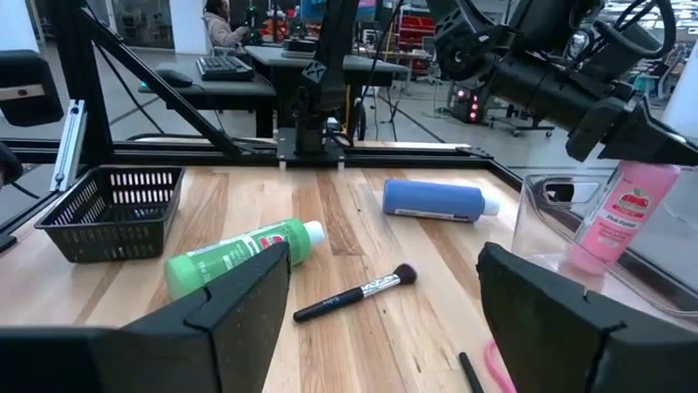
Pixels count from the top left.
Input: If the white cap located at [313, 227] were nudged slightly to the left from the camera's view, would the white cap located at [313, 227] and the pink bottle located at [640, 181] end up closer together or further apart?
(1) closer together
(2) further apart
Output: (2)
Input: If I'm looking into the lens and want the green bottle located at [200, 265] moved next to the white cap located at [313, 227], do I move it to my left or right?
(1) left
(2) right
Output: (1)
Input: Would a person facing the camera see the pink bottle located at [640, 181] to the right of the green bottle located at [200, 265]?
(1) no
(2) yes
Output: (1)
